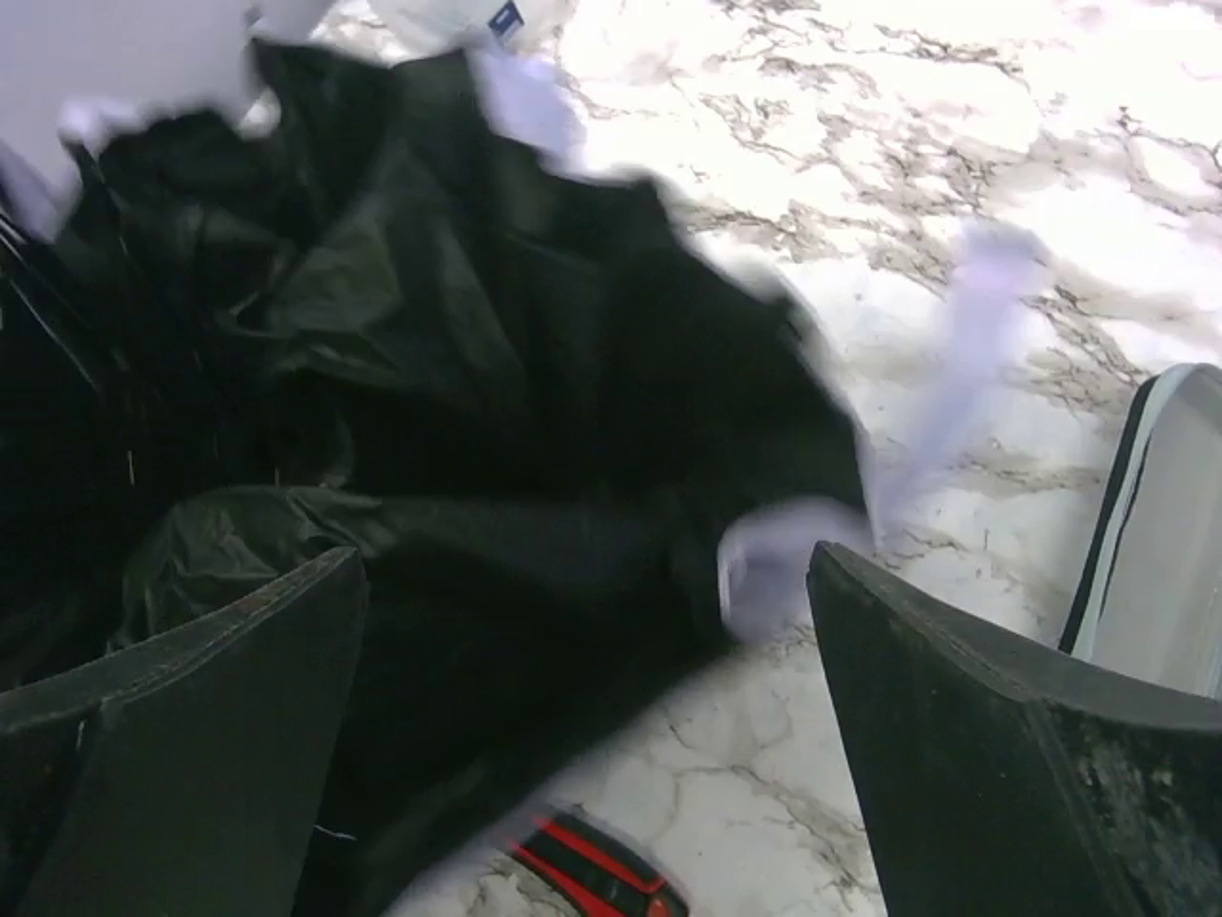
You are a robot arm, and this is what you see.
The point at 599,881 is 2.0cm above the table.
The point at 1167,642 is 2.6cm above the table.
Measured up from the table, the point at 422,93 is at 25.7cm.
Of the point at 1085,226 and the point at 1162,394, the point at 1085,226 is lower.
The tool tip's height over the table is 27.5cm.
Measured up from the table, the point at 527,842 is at 1.6cm.
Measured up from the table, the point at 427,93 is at 25.7cm.
